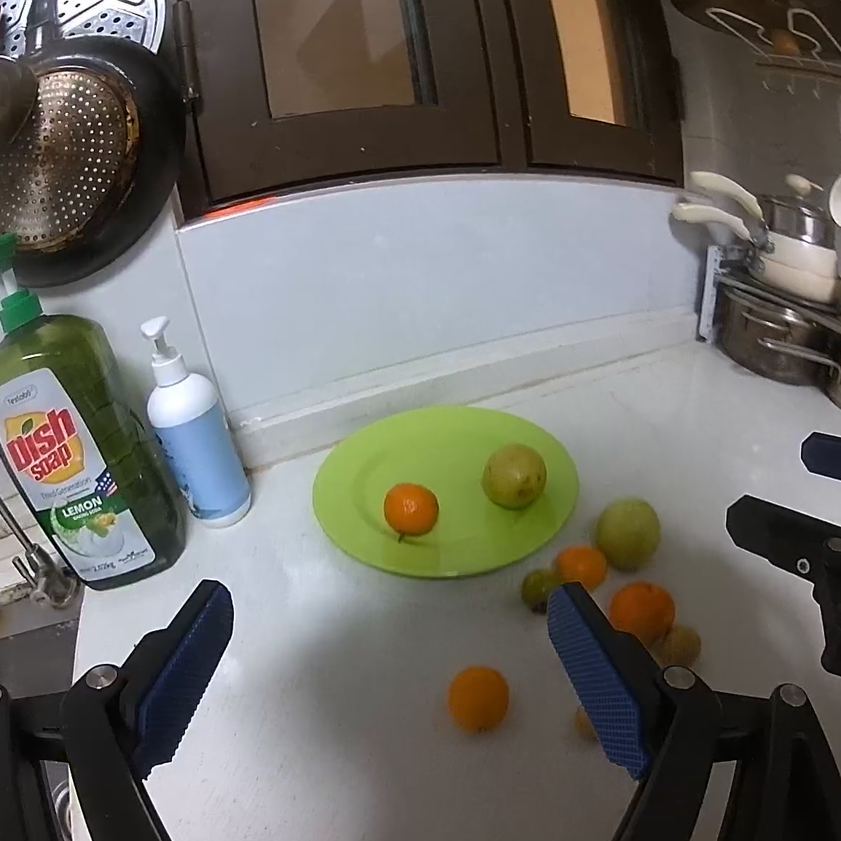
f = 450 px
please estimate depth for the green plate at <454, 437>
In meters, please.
about 0.434 meters

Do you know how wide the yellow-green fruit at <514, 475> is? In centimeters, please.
about 4.9 centimeters

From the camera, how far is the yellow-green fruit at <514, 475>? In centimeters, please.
about 32.3 centimeters

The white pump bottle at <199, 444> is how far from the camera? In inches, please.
about 12.9 inches

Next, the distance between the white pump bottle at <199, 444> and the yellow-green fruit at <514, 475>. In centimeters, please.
about 24.2 centimeters

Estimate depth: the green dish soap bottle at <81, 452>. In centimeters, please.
about 25.9 centimeters

